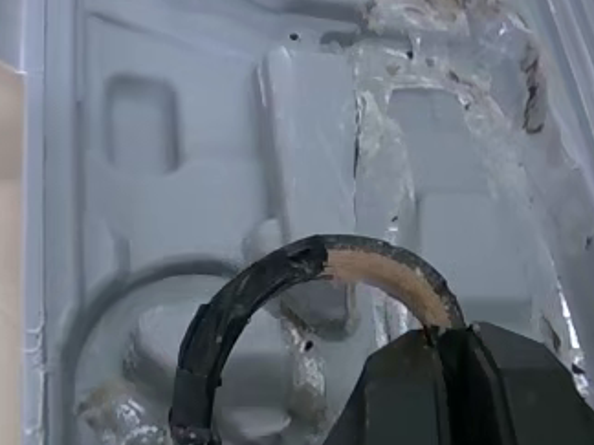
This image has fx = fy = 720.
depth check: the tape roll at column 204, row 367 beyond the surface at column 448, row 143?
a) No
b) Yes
a) No
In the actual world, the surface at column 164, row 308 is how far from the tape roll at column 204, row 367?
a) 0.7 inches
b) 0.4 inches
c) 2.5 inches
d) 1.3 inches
d) 1.3 inches
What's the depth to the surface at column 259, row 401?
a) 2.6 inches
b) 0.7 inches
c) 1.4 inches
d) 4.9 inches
d) 4.9 inches
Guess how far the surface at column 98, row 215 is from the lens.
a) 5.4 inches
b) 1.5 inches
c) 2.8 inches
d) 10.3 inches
a) 5.4 inches
